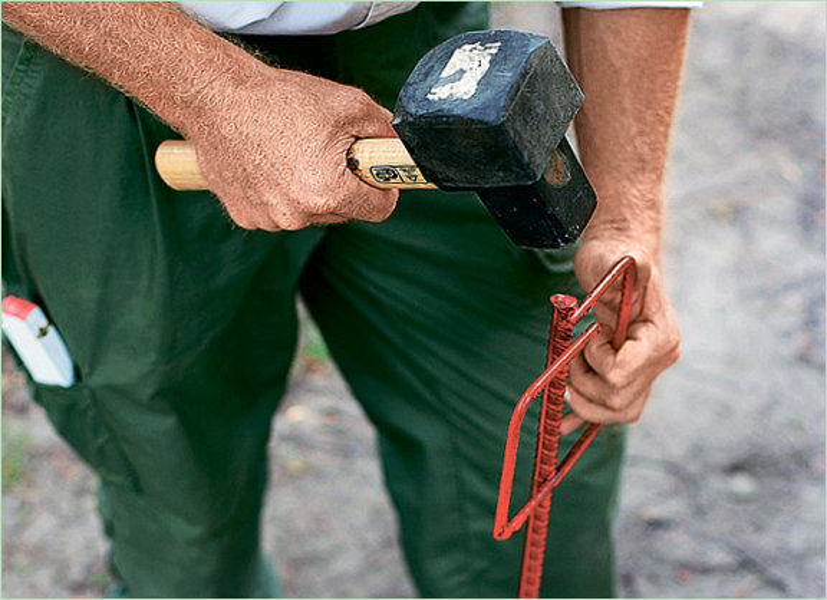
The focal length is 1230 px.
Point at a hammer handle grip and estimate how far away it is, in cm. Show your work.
Pixel: (359, 161)
Edges: (155, 164), (417, 167)
Size in the image = sqrt((417 - 155)**2 + (167 - 164)**2) = 262 px
Real size ~ 16.2 cm
Distance from the camera = focal length * real size / size in the image = 1230 * 16.2 / 262 = 76.1 cm
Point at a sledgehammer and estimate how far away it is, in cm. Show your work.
Pixel: (474, 138)
Edges: (160, 147), (564, 138)
Size in the image = sqrt((564 - 160)**2 + (147 - 138)**2) = 404 px
Real size ~ 22.5 cm
Distance from the camera = focal length * real size / size in the image = 1230 * 22.5 / 404 = 68.5 cm
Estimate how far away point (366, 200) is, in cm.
77.8
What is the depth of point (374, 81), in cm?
86.9
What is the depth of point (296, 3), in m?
0.812
